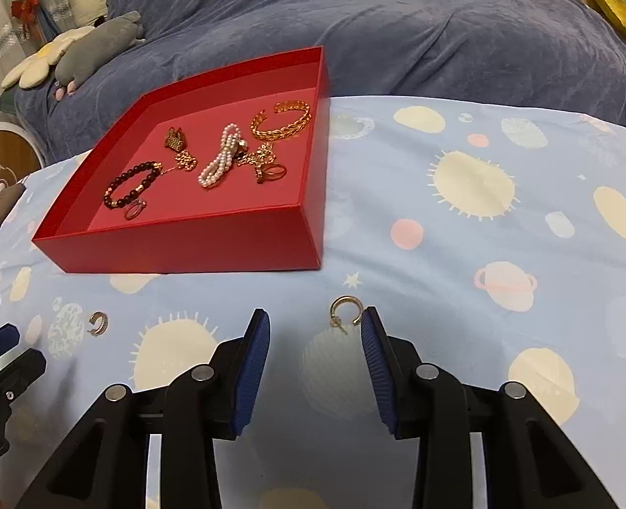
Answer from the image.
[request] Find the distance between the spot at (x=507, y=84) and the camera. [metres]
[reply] 0.521
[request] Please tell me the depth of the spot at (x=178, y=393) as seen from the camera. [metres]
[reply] 0.069
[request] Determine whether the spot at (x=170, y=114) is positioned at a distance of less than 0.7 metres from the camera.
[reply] yes
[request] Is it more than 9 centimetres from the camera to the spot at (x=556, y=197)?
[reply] yes
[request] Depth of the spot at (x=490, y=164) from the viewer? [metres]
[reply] 0.196
